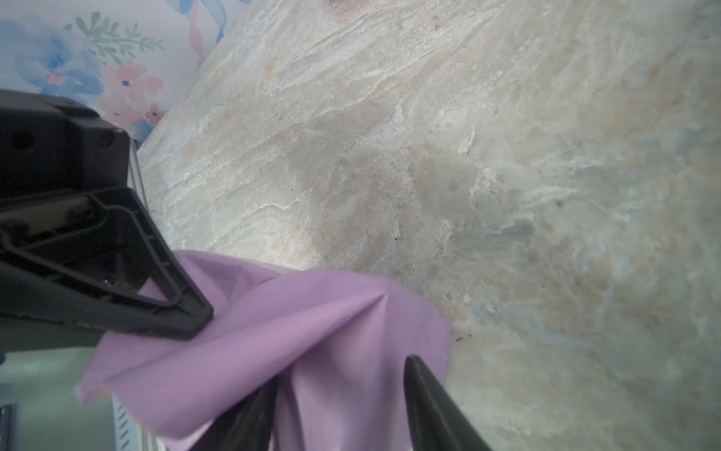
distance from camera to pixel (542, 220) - 179 millimeters
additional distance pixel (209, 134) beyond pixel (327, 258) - 165 millimeters
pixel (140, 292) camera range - 104 millimeters
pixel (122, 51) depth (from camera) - 476 millimeters
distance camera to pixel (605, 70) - 186 millimeters
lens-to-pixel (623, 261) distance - 155 millimeters
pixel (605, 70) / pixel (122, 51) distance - 704 millimeters
